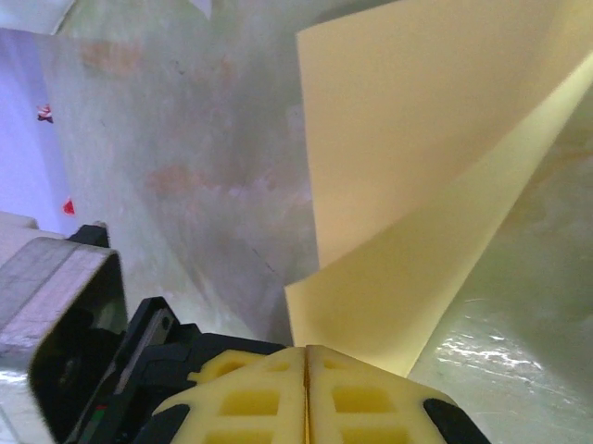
Is the point at 295,272 or is the point at 141,241 the farther one from the camera?
point at 141,241
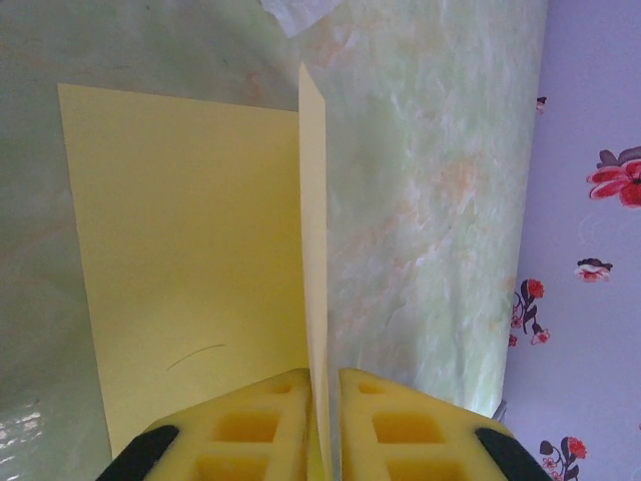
Is the point at 35,365 or is the point at 611,384 the farther one from the camera?
point at 611,384
